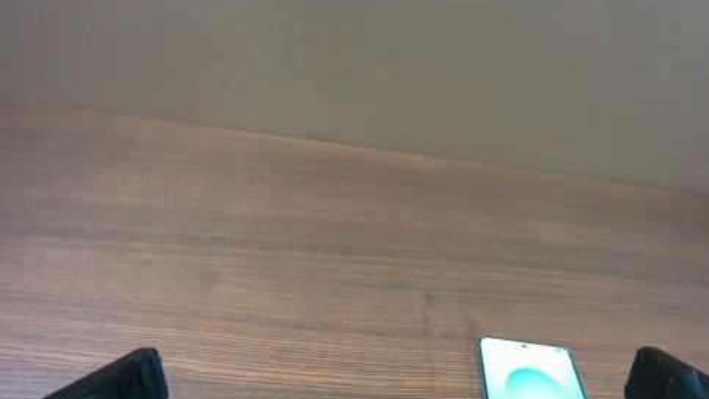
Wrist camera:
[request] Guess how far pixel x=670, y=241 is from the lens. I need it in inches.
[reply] 20.2 in
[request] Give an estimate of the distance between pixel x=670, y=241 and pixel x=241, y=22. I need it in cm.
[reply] 55.3 cm
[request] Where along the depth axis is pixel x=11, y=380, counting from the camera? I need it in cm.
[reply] 27.9 cm
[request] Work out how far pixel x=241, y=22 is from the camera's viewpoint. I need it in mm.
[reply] 558 mm
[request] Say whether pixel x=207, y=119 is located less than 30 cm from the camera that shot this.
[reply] nope
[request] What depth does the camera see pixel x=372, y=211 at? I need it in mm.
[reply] 486 mm
